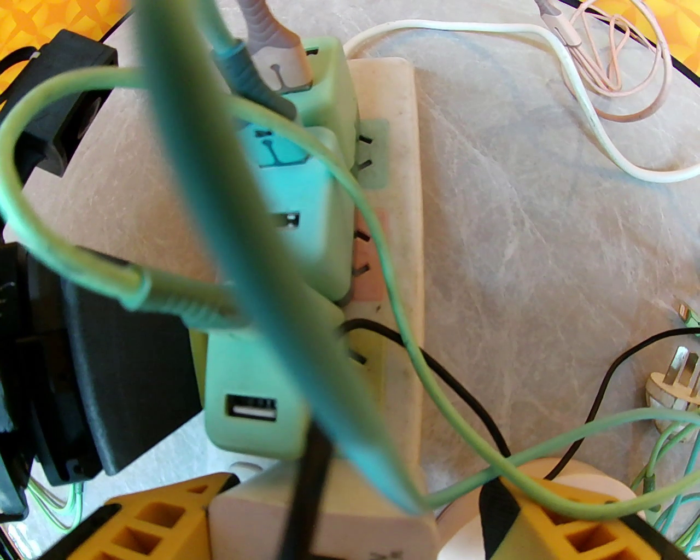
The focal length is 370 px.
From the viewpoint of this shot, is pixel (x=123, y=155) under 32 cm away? Yep
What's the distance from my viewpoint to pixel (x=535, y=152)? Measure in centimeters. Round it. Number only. 16
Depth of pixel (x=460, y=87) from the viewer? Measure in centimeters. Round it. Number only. 17
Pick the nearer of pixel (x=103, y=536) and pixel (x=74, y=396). pixel (x=103, y=536)
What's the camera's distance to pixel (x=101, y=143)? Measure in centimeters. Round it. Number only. 21
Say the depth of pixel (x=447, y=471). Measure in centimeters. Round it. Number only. 13
